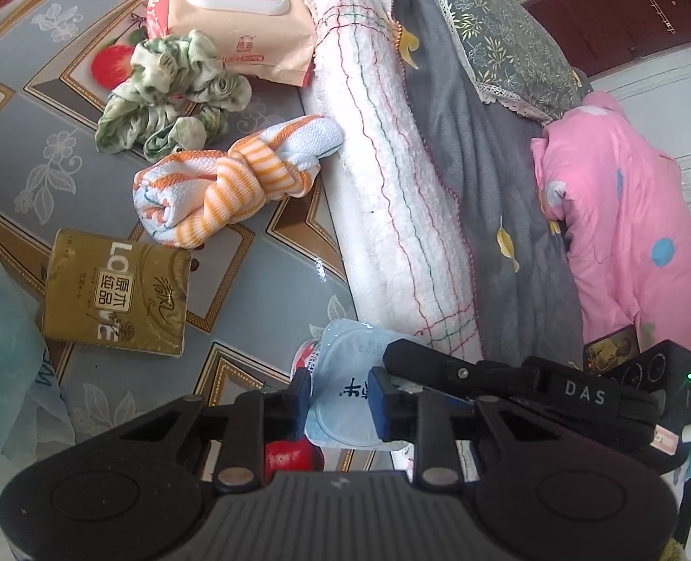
Operator: Report the depth value at the pale blue plastic tissue pack located at column 345, row 387.
Robot: 14.9 cm
Operator: Range to the grey blanket located at column 489, row 163?
Robot: 29.2 cm
Operator: What's the camera depth reading for the knotted orange-striped towel located at column 224, row 186?
Robot: 15.8 cm
Operator: The gold tissue pack located at column 117, row 294 is how far from the camera?
Robot: 13.5 cm
Operator: Judging from the image, how far is the grey blanket located at column 489, row 163 from the knotted orange-striped towel located at column 224, row 186?
Robot: 24.4 cm
Operator: which is deeper the green floral pillow located at column 507, row 42 or the rolled white blanket located at column 391, row 186
Robot: the green floral pillow
Operator: So how far is the rolled white blanket located at column 391, row 186 from the crumpled green cloth located at column 173, row 94?
Robot: 14.1 cm
Operator: quick check: the crumpled green cloth located at column 173, row 94 or the point at column 356, row 117 closer to cam?
Robot: the crumpled green cloth located at column 173, row 94
